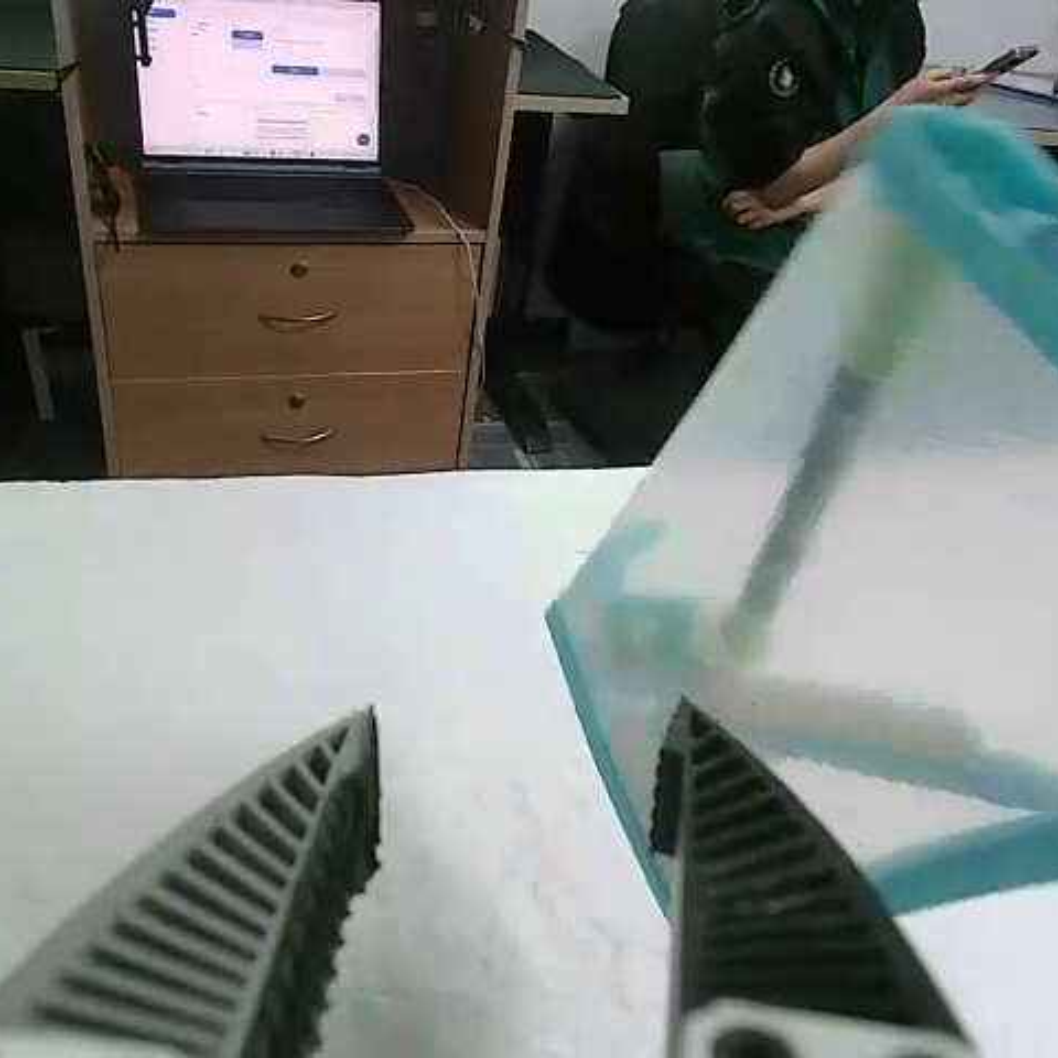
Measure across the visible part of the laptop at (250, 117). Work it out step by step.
Real span ~ 32.4 cm
Endpoints: (139, 117), (380, 117)
Span in pixels = 380 - 139 = 241 px
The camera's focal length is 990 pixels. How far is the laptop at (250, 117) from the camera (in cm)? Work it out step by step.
Distance = focal length * real span / span in pixels = 990 * 32.4 / 241 = 133.1 cm
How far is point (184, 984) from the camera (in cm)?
8.3
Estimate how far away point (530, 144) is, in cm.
191.8
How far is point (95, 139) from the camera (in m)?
1.281
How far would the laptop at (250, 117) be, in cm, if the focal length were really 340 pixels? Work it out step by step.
Distance = focal length * real span / span in pixels = 340 * 32.4 / 241 = 45.7 cm
